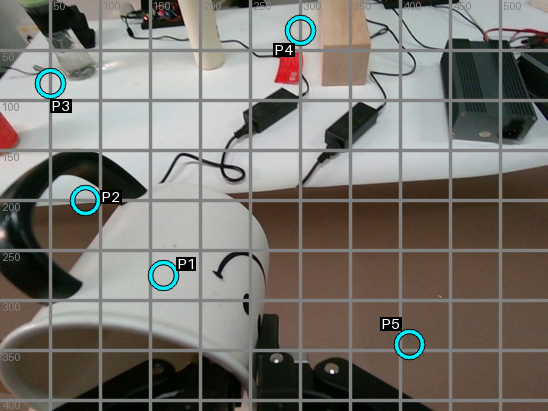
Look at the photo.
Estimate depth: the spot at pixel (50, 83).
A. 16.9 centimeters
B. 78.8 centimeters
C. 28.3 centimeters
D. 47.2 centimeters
B
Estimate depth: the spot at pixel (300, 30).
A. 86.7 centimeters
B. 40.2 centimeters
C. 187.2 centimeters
A
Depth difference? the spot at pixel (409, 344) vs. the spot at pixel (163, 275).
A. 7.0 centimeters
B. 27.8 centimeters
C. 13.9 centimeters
B
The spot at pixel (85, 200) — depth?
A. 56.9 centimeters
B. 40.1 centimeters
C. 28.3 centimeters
A
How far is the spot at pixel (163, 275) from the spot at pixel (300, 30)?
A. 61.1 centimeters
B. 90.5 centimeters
B
